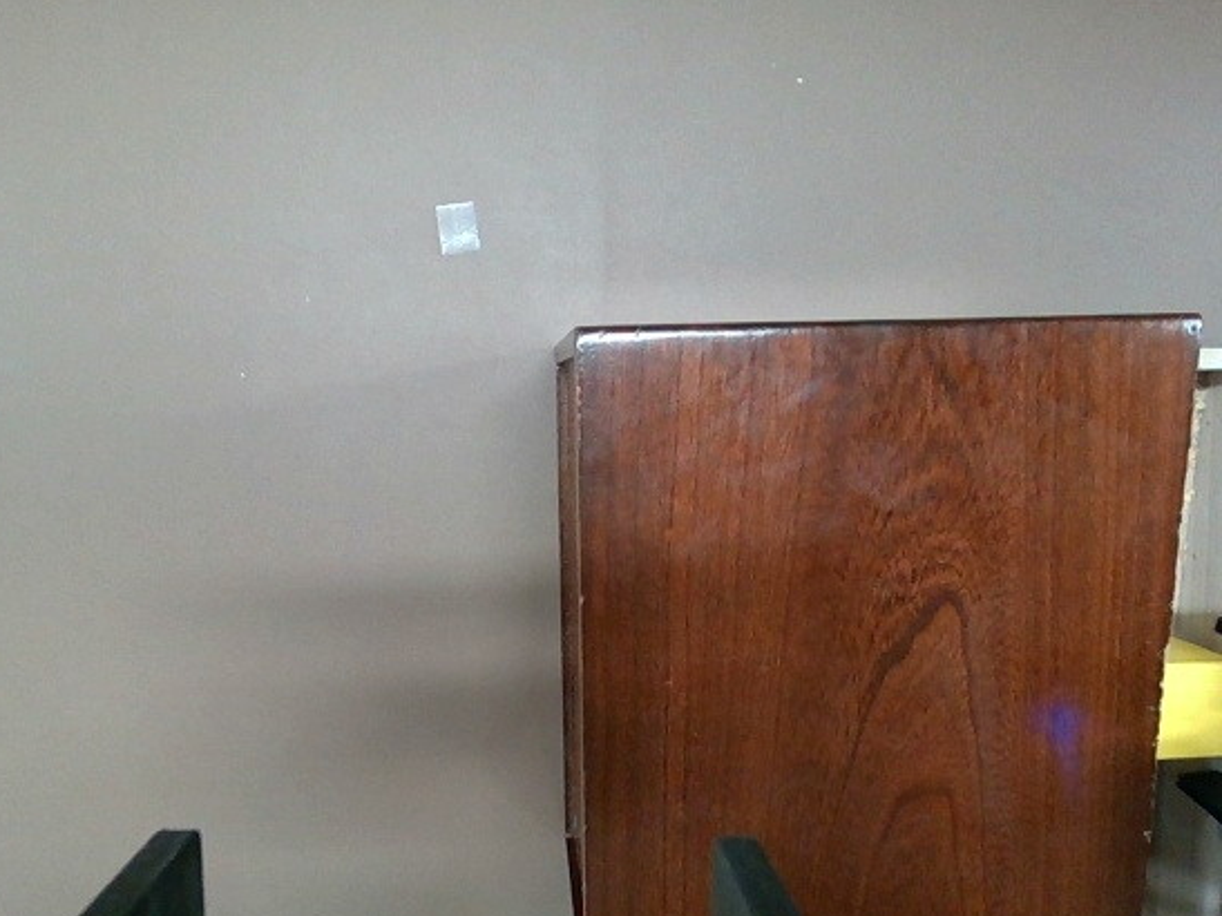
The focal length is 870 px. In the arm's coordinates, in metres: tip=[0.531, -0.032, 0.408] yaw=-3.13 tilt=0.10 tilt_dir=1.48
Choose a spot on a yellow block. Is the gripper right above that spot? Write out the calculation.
Yellow block: at (1189, 731)
Spot straight below the gripper: (504, 503)
Offset right in the picture ≈ 0.336 m
Offset up in the picture ≈ -0.090 m
Picture right, in the arm's axes = (cos(yaw), sin(yaw)) = (cos(-3.13), sin(-3.13)) = (-1.000, -0.012)
Picture up, in the arm's axes = (-sin(yaw), cos(yaw)) = (0.012, -1.000)
Move = offset right * picture right + offset up * picture up = 0.336 * (-1.000, -0.012) + (-0.090) * (0.012, -1.000) = (-0.337, 0.086) m
New position = tip + move = (0.531, -0.032) + (-0.337, 0.086) = (0.194, 0.054) m
Distance to move = sqrt((-0.337)^2 + 0.086^2) = 0.348 m
Lined up (within 0.02 m)? 0.348 >= 0.02, so no
